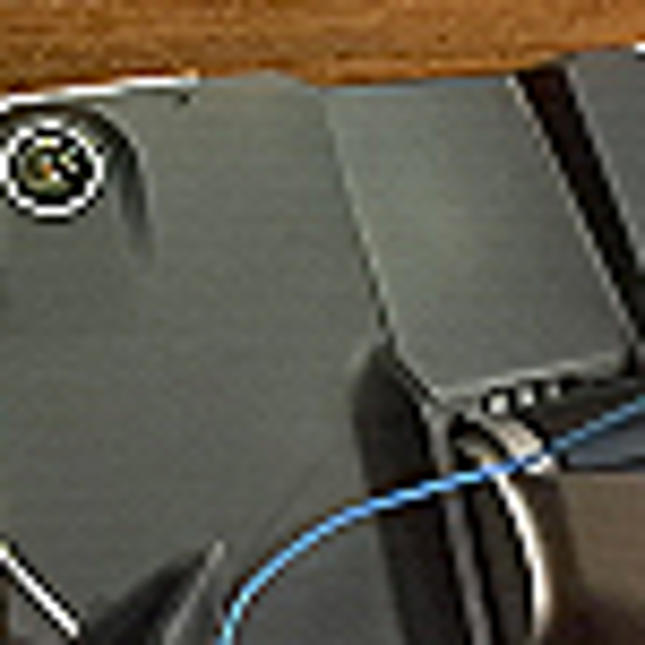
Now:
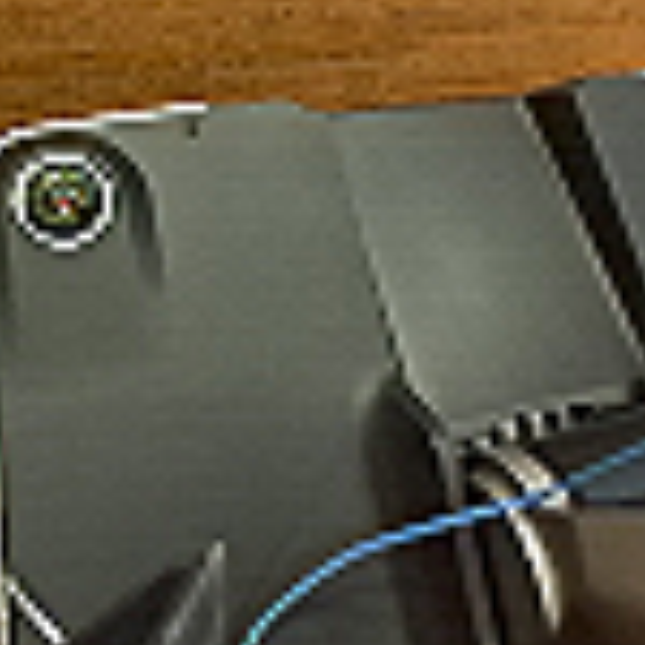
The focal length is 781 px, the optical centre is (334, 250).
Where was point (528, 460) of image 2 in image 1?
[517, 426]
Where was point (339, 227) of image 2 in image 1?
[331, 199]
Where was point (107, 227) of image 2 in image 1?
[98, 193]
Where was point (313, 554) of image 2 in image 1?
[301, 520]
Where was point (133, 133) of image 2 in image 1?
[124, 105]
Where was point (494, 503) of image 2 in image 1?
[480, 468]
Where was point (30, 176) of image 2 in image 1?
[18, 142]
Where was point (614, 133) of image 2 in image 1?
[606, 108]
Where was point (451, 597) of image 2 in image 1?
[441, 564]
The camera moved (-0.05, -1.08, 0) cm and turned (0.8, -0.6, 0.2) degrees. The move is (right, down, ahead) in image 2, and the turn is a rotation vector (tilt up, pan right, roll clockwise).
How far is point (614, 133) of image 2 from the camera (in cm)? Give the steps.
In image 1: (606, 108)
Lens distortion: small
With the camera's turn undone = (606, 108) rotated by (-0.8, 0.6, -0.2) degrees = (614, 118)
Parallax in y = 118 − 133 = -15 px
Pixels from centre = 118 − 250 = -132 px
Depth = (focal length × move down − pixels from centre × move ahead) / parallax = (781 × (-1.08) − (-132) × 0) / (-15) = (-843.48 − 0) / (-15) = -843.48 / (-15) = 56.2 cm
